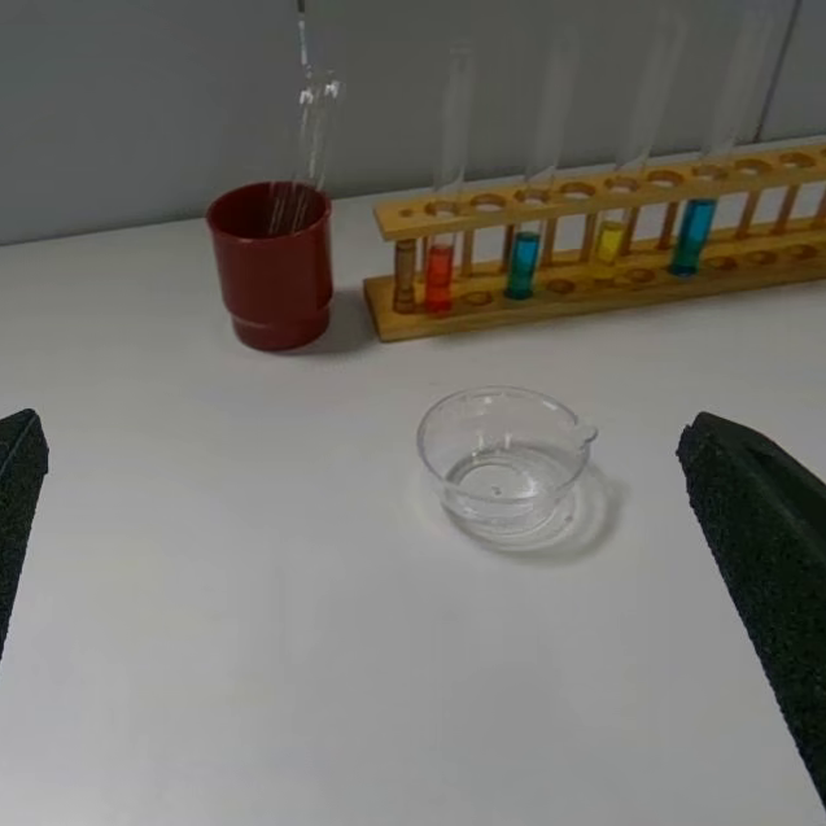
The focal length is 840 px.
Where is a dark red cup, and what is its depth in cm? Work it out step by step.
Position in the image: (272, 267)
Endpoints: (267, 183), (273, 350)
Size in the image = √((273 − 267)² + (350 − 183)²) = 167 px
Physical size ≈ 11.3 cm
Distance = focal length × physical size ÷ size in the image = 840 × 11.3 ÷ 167 = 56.8 cm
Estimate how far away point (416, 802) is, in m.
0.34
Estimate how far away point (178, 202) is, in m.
0.73
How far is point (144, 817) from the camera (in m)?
0.35
